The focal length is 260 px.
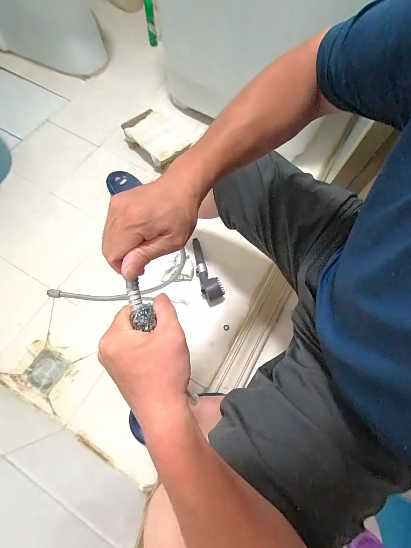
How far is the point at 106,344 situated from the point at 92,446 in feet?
2.09

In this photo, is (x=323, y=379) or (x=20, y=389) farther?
(x=20, y=389)

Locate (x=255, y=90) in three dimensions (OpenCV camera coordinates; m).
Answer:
(0.059, -0.216, 0.301)

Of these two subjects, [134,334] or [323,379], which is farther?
[323,379]

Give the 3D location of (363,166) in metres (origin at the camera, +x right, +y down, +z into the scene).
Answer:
(0.360, -0.246, 0.583)

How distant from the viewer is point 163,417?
8.71 inches

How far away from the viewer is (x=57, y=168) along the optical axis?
103.5cm

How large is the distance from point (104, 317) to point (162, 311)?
641mm

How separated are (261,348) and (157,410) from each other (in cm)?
62.3

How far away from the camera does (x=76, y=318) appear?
823mm

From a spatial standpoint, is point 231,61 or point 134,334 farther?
point 231,61

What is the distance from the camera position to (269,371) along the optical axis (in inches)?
17.72

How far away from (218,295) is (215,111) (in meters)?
0.86

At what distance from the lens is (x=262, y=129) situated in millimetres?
312

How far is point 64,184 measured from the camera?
1037 mm

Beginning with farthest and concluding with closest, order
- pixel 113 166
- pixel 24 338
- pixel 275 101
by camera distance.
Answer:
pixel 113 166, pixel 24 338, pixel 275 101

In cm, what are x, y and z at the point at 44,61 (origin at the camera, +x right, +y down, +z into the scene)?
(-76.0, -100.4, 121.0)

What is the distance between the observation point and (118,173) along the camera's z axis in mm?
934

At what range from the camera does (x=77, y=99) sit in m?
1.22

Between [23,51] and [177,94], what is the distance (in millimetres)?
769

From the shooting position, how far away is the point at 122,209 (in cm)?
25.7

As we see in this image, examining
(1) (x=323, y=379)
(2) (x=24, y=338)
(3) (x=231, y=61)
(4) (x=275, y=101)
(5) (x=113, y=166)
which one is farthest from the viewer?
(5) (x=113, y=166)

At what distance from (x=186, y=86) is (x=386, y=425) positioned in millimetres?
1256
